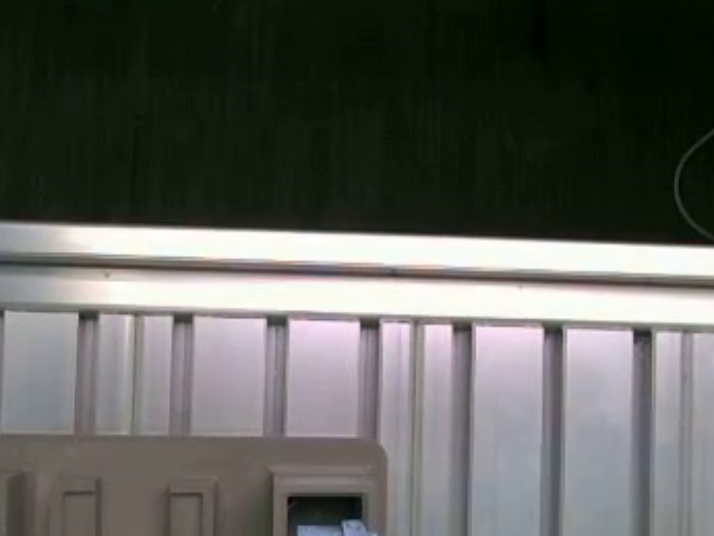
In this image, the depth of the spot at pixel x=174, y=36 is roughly 1197 mm.
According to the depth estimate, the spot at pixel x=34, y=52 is 1175 mm from the camera.
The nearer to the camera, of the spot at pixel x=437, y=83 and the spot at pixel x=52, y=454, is the spot at pixel x=52, y=454.
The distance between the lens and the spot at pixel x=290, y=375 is 343 mm.
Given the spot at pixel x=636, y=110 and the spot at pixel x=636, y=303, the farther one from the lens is the spot at pixel x=636, y=110.
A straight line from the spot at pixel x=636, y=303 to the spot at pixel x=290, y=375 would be 154 mm long.
